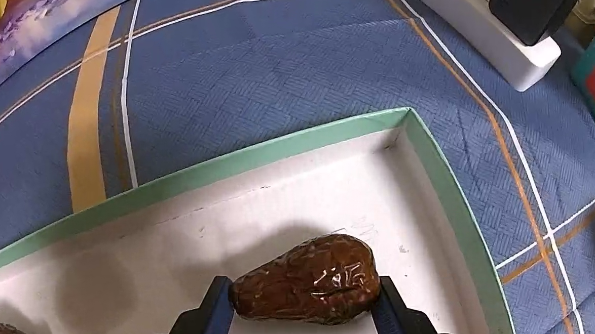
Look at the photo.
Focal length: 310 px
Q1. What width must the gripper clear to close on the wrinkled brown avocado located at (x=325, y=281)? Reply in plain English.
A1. To grasp the wrinkled brown avocado located at (x=325, y=281), the gripper must open about 27mm.

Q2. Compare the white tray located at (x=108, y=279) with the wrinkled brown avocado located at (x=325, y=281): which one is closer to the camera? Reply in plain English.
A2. Looking at the white tray located at (x=108, y=279) and the wrinkled brown avocado located at (x=325, y=281), what sits nearer the lens is the wrinkled brown avocado.

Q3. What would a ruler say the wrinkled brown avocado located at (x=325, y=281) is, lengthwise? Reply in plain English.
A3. The actual length of the wrinkled brown avocado located at (x=325, y=281) is close to 49mm.

